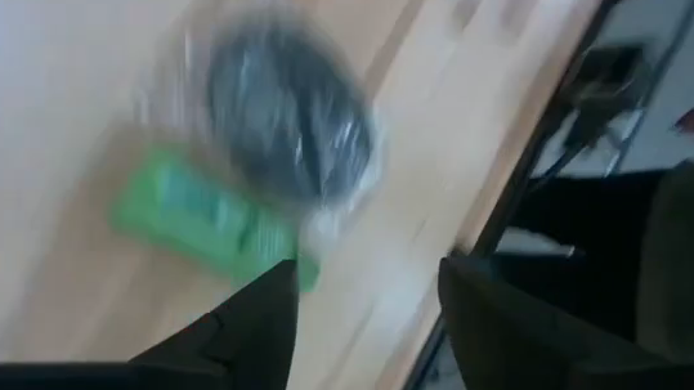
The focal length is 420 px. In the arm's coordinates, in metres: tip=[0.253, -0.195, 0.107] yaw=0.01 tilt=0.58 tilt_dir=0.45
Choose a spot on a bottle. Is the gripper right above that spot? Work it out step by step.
Bottle: pixel (207, 214)
Going straight down, the gripper lands at: (254, 220)
Error right in the picture: about -0.021 m
Error up in the picture: about 0.004 m
Picture right, in the arm's axes = (cos(yaw), sin(yaw)) = (cos(0.01), sin(0.01)) = (1.000, 0.010)
Picture up, in the arm's axes = (-sin(yaw), cos(yaw)) = (-0.010, 1.000)
Move = error right * picture right + error up * picture up = -0.021 * (1.000, 0.010) + 0.004 * (-0.010, 1.000) = (-0.021, 0.004) m
Goal = tip + move = (0.253, -0.195) + (-0.021, 0.004) = (0.232, -0.191) m
Length of the move = sqrt((-0.021)^2 + 0.004^2) = 0.021 m
Lined up (within 0.02 m)? 0.021 >= 0.02, so no
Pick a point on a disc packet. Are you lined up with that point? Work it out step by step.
Disc packet: pixel (289, 122)
Going straight down, the gripper lands at: (254, 220)
Error right in the picture: about 0.019 m
Error up in the picture: about 0.045 m
Picture right, in the arm's axes = (cos(yaw), sin(yaw)) = (cos(0.01), sin(0.01)) = (1.000, 0.010)
Picture up, in the arm's axes = (-sin(yaw), cos(yaw)) = (-0.010, 1.000)
Move = error right * picture right + error up * picture up = 0.019 * (1.000, 0.010) + 0.045 * (-0.010, 1.000) = (0.019, 0.045) m
Goal = tip + move = (0.253, -0.195) + (0.019, 0.045) = (0.272, -0.150) m
Length of the move = sqrt(0.019^2 + 0.045^2) = 0.049 m
Lined up (within 0.02 m)? 0.049 >= 0.02, so no
